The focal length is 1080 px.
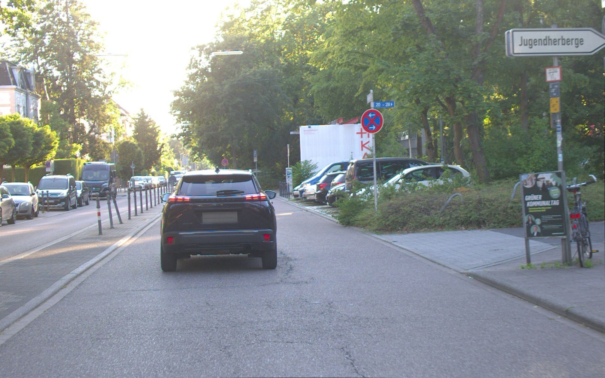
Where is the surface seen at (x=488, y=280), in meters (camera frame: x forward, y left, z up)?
(14.08, -2.45, -1.24)

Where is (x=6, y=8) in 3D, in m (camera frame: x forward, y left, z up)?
(21.66, 5.90, 3.52)

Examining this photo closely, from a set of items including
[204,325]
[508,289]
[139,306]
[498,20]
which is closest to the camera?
[204,325]

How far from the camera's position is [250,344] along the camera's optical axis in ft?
31.0

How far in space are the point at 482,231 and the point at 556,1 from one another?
10348 millimetres

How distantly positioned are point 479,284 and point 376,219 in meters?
12.9

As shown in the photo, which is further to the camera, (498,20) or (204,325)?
(498,20)

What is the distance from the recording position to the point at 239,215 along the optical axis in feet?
50.9

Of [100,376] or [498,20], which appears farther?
[498,20]

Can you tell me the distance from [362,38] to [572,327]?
31.4 m

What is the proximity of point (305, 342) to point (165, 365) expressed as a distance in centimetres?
150

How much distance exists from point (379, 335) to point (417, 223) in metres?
14.6

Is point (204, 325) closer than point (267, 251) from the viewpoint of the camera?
Yes

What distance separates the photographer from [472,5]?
3614 centimetres

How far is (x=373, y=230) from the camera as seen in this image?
2563 centimetres

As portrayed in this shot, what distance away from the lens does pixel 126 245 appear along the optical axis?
2237cm

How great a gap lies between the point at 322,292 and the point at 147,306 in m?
2.30

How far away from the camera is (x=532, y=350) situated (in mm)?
8951

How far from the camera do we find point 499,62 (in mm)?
29960

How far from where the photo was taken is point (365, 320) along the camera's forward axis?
35.6ft

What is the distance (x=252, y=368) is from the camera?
8.33 meters

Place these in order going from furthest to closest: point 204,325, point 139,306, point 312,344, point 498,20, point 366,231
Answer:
point 498,20
point 366,231
point 139,306
point 204,325
point 312,344

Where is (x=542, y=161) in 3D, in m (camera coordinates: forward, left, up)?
(28.33, -6.36, 0.62)
